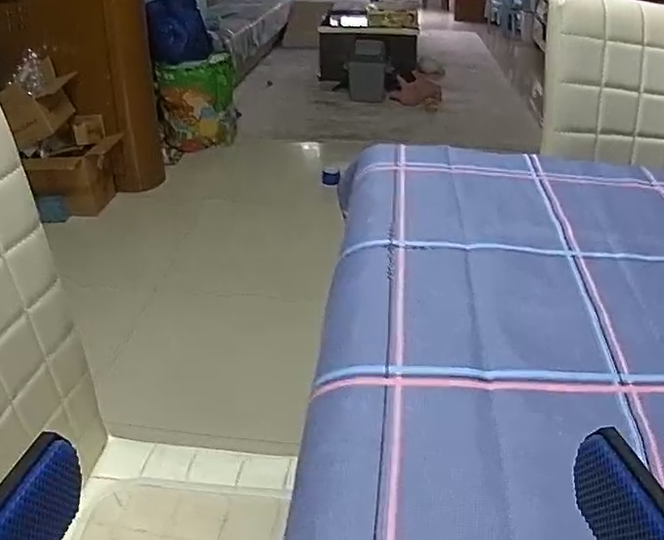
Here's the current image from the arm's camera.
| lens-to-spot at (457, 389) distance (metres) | 0.37 |
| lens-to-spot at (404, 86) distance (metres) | 3.31 |
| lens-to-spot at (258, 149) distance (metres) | 2.75 |
